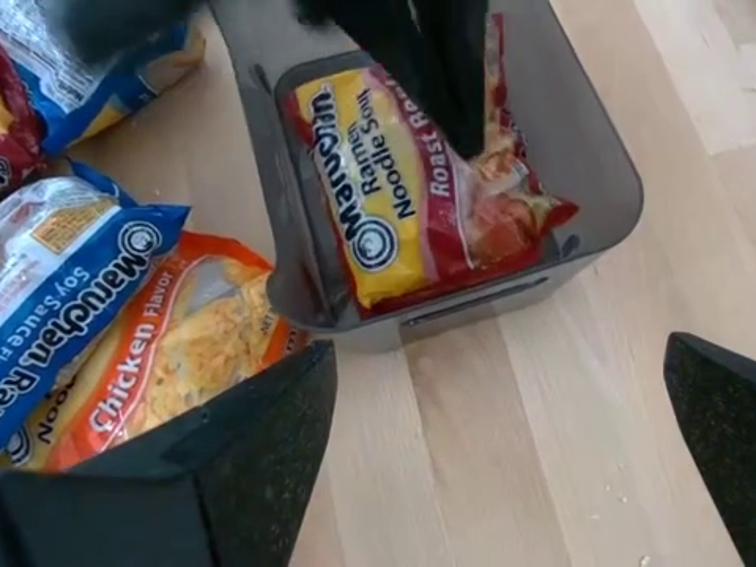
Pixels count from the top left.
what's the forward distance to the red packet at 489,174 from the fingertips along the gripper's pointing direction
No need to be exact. 13 cm.
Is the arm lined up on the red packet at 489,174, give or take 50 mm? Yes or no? Yes.
